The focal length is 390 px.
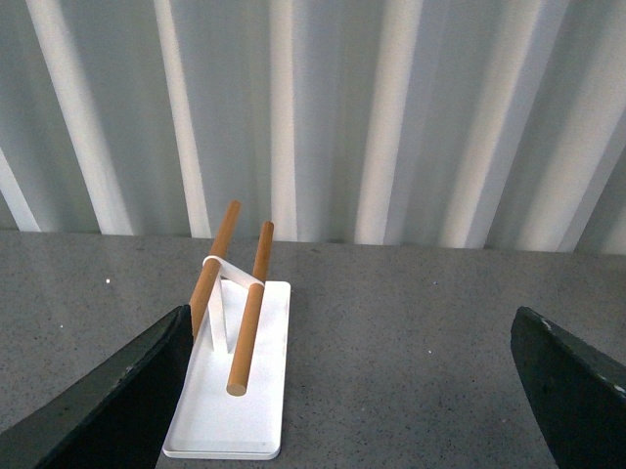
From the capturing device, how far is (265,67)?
54.4cm

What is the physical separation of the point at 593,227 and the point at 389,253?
14.59 inches

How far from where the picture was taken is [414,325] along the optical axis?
513mm

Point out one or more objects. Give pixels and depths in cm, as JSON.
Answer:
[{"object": "white rack", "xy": [219, 318], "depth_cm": 41.9}]

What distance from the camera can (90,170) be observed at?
60.0cm

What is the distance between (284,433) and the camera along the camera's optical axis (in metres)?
0.377

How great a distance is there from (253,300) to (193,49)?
34.9 cm

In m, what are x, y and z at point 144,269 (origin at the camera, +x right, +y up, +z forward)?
(-0.255, -0.044, 0.590)

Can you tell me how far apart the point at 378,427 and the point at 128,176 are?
523 mm

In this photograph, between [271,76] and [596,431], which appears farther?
[271,76]

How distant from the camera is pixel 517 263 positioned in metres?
0.657

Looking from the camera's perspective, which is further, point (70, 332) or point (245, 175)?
point (245, 175)

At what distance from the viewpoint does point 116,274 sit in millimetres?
576

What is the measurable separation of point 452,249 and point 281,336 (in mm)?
362

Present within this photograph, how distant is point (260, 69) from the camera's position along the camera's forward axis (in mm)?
552

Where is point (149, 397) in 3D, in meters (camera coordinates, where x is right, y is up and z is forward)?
(-0.033, -0.032, 0.078)

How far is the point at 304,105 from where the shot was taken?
54.6 centimetres

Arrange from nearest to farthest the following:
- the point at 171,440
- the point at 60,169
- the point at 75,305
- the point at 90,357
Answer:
the point at 171,440 < the point at 90,357 < the point at 75,305 < the point at 60,169
